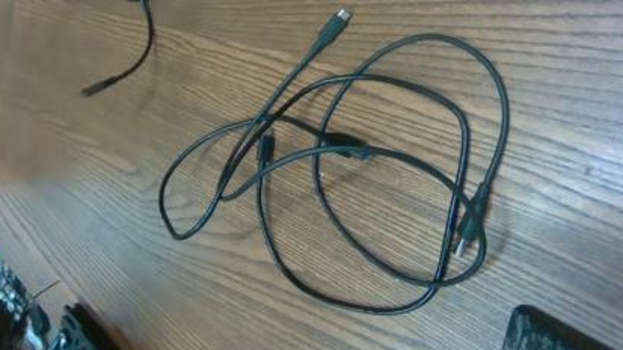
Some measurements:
[INFO] pixel (261, 237) z distance from camera: 43 centimeters
[INFO] depth order pixel (97, 36) vs pixel (163, 287) - farther: pixel (97, 36)
[INFO] range pixel (261, 237) to pixel (296, 221): 4 centimeters
[INFO] depth of pixel (62, 210): 65 centimeters
[INFO] pixel (296, 221) z distance from camera: 41 centimeters
